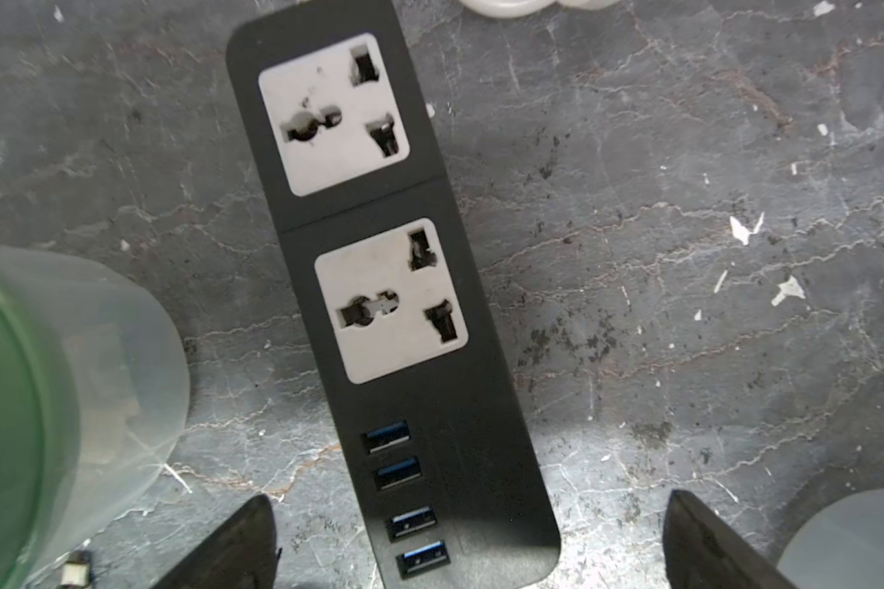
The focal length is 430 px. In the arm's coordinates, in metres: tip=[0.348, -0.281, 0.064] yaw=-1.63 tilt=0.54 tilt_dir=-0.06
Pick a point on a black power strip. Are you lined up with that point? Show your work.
Black power strip: pixel (464, 537)
Where the gripper would land: (469, 493)
Gap right in the picture ≈ -0.001 m
Gap up in the picture ≈ -0.011 m
Picture right, in the arm's axes = (cos(yaw), sin(yaw)) = (cos(-1.63), sin(-1.63)) = (-0.059, -0.998)
Picture up, in the arm's axes = (-sin(yaw), cos(yaw)) = (0.998, -0.059)
Move = gap right * picture right + gap up * picture up = -0.001 * (-0.059, -0.998) + (-0.011) * (0.998, -0.059) = (-0.011, 0.002) m
Goal = tip + move = (0.348, -0.281) + (-0.011, 0.002) = (0.337, -0.279) m
Length of the move = sqrt((-0.011)^2 + 0.002^2) = 0.011 m
Lined up (within 0.02 m)? 0.011 < 0.02, so yes
